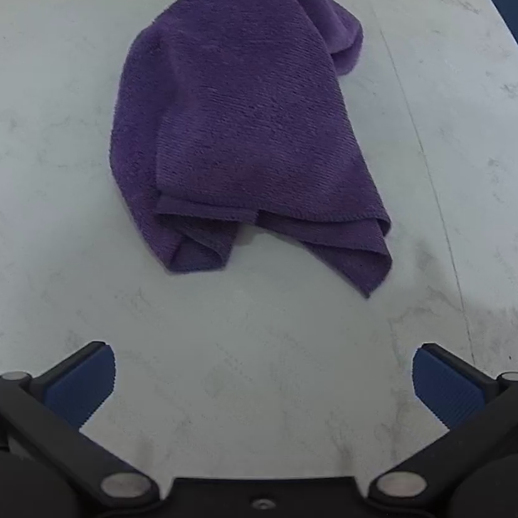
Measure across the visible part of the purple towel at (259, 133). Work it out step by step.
True size ≈ 15.3 cm
Edge pixels: (109, 156), (349, 120)
Size in the image = √((349 − 109)² + (156 − 120)²) = 243 px
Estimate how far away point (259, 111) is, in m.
0.263
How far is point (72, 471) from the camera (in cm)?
6.2
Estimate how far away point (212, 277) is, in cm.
27.6
